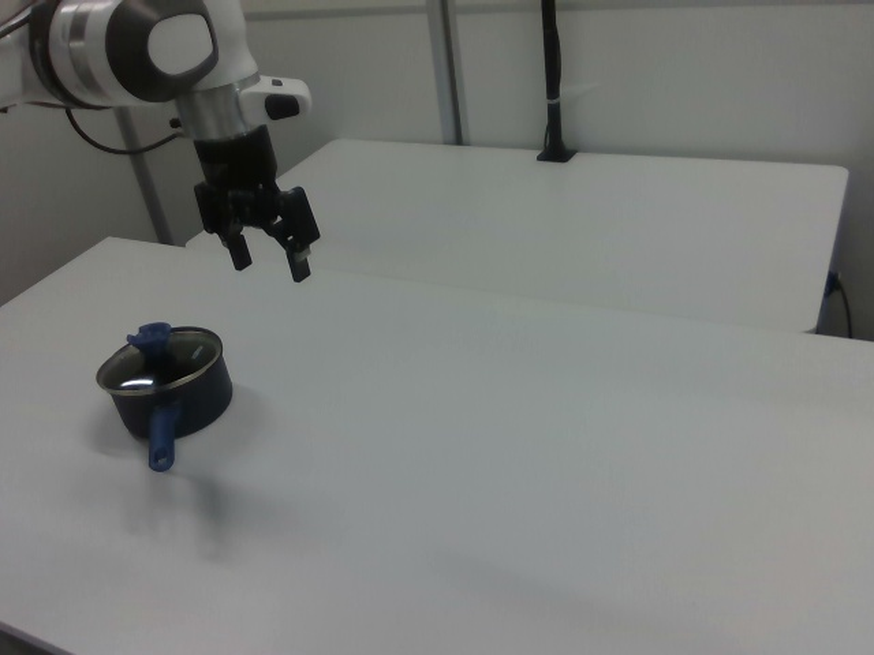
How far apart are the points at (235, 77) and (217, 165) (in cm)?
9.0
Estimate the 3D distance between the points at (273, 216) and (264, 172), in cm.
5.1
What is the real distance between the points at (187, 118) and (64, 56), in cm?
12.7
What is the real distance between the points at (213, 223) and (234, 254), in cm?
4.1
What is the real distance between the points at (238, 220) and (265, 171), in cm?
7.8
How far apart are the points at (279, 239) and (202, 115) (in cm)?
14.7
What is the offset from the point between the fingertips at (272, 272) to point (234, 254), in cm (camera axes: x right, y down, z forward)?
-4.4, -2.0, 0.6
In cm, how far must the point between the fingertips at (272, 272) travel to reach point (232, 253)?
5.1
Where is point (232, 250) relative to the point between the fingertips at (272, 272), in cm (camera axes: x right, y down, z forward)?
-4.5, -2.5, 0.4
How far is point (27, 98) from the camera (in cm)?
73.7
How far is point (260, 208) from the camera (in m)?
0.861
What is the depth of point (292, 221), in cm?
84.2
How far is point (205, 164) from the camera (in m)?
0.834
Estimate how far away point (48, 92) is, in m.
0.738
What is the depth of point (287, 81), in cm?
83.7
